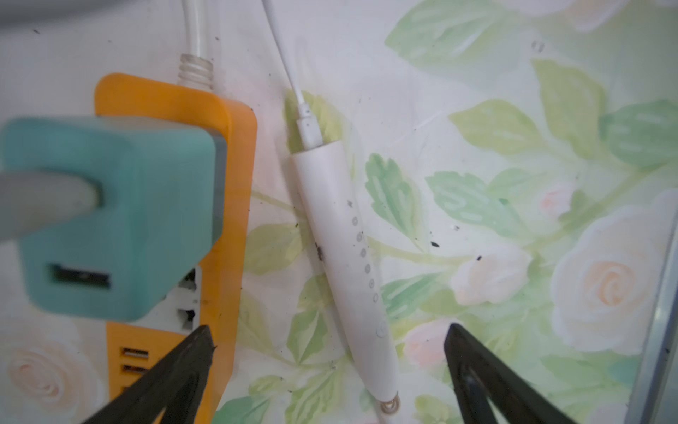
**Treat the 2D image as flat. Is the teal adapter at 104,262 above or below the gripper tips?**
Above

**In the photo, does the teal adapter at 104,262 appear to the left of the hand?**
Yes

